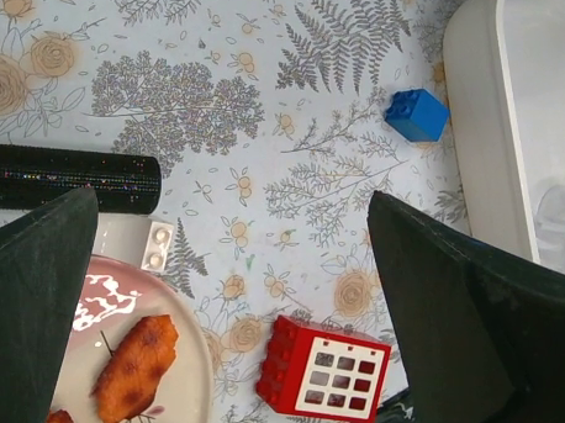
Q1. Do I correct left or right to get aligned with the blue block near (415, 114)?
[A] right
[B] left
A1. [A] right

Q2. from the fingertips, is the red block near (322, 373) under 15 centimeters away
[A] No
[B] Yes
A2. [A] No

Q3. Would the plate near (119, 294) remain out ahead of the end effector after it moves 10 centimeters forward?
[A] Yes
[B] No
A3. [B] No

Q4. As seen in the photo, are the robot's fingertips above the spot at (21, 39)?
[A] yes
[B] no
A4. [B] no

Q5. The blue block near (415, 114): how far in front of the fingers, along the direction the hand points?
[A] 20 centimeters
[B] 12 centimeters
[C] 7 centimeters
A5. [A] 20 centimeters

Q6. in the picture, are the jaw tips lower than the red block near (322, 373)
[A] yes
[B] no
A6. [B] no

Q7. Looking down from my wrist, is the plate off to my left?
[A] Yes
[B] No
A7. [A] Yes

